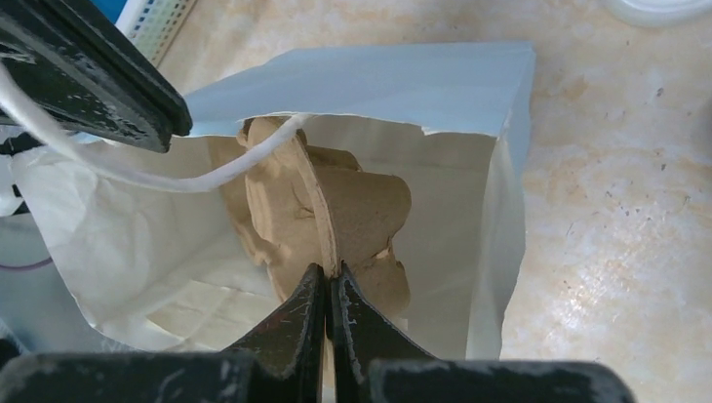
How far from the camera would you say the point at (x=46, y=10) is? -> about 96 millimetres
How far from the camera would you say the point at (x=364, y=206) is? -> about 150 millimetres
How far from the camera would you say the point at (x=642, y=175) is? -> about 336 millimetres
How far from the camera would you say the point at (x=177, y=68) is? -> about 512 millimetres
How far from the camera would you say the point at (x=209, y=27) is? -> about 485 millimetres
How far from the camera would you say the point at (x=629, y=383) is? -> about 356 millimetres
